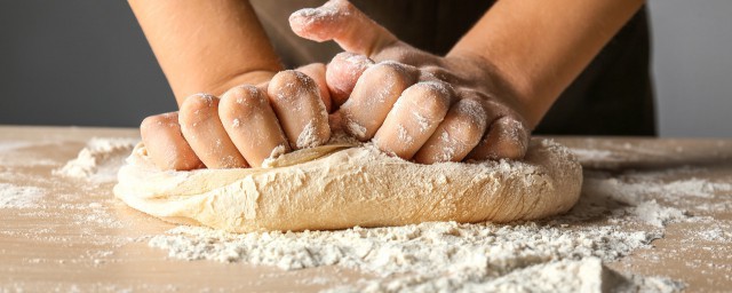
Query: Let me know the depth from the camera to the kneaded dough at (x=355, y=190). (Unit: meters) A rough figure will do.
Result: 0.61 m.
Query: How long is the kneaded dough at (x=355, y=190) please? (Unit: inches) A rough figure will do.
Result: 9 in.
